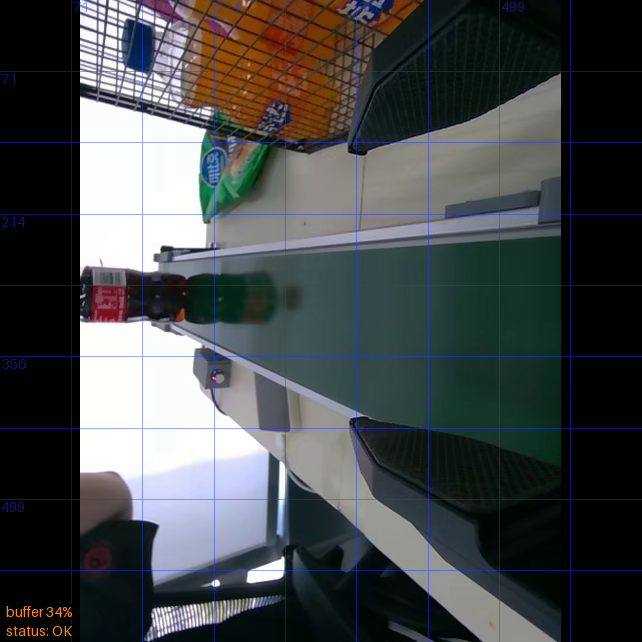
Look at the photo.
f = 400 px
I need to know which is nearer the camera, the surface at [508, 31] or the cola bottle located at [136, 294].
surface at [508, 31]
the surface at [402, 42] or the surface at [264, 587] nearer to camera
surface at [402, 42]
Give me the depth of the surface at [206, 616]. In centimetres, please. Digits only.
73.7
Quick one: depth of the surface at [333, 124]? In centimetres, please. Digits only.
33.4
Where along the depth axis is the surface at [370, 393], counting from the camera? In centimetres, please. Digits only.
19.1
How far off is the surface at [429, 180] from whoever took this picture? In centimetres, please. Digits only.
25.5
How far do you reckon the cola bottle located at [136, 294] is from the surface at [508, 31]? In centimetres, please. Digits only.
43.9
